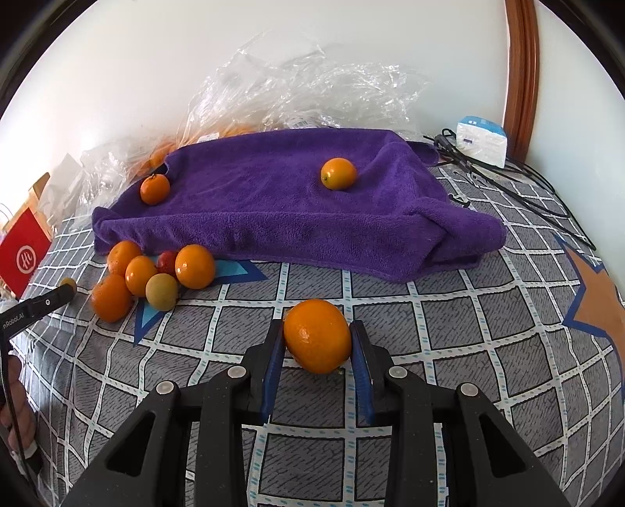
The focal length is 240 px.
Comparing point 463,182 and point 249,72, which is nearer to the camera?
point 463,182

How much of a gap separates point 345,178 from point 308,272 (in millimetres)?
102

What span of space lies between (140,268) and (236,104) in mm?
361

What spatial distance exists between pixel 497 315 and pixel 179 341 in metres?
0.20

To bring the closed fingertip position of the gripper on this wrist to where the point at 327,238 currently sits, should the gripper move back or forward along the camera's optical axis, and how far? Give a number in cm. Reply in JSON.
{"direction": "forward", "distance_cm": 2.2}

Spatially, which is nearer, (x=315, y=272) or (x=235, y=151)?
(x=315, y=272)

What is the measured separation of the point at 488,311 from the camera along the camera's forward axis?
4.87 inches

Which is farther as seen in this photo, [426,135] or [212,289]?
[426,135]

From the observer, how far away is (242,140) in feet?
0.99

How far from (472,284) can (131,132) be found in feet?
2.38

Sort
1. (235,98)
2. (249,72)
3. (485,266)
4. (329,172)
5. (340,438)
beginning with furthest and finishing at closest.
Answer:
(235,98)
(249,72)
(329,172)
(485,266)
(340,438)

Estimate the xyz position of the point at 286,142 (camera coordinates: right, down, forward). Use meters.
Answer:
(-0.042, -0.169, 0.296)

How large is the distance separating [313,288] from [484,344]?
114mm

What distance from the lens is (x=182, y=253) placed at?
5.98 inches

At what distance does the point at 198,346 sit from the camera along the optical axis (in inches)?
5.09

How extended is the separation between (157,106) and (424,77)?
1.817 ft

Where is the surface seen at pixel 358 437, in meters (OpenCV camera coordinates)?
(0.019, 0.081, 0.090)

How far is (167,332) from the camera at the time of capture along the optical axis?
0.14m

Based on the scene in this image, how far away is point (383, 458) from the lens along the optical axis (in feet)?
0.26

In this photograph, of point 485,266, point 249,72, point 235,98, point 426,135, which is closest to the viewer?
point 485,266

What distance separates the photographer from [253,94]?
0.34 metres

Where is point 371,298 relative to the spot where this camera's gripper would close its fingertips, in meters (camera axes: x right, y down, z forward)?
(0.032, -0.016, 0.015)

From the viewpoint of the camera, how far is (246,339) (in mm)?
132

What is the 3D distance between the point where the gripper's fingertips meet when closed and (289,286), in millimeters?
41

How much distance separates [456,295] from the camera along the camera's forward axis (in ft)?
0.45

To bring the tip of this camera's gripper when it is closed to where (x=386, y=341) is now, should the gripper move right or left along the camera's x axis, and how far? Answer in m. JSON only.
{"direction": "right", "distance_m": 0.037}

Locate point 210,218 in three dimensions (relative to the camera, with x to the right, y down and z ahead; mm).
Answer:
(-76, -34, 158)
